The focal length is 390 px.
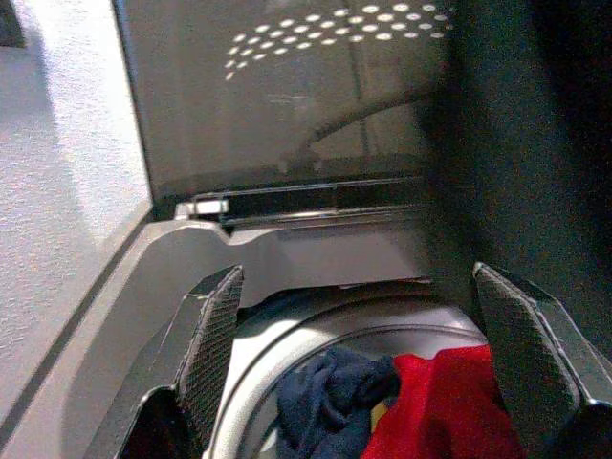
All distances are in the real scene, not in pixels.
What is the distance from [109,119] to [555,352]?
537mm

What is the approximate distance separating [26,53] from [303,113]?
12.85 inches

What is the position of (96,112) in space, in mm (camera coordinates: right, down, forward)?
(-264, -144, 484)

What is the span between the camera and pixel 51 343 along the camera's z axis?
191 millimetres

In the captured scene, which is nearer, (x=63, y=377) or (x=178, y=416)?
(x=178, y=416)

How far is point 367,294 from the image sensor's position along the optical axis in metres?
0.46

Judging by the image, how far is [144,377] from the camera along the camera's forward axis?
67 millimetres

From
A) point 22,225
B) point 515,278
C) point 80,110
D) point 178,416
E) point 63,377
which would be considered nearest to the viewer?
point 178,416

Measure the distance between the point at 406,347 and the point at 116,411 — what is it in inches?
16.97

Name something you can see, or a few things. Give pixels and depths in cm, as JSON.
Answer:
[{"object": "red garment", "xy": [440, 405], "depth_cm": 29.5}]

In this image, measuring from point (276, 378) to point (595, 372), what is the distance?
36.5 cm

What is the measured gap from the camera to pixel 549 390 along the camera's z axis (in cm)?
7.1

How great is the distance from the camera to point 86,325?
21.2cm

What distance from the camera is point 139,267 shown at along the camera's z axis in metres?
0.27

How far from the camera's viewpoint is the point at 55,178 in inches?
18.41

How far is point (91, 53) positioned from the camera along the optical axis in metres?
0.46

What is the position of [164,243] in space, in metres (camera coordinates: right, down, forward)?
(-0.113, 0.012, 0.308)

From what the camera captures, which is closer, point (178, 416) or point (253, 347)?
point (178, 416)
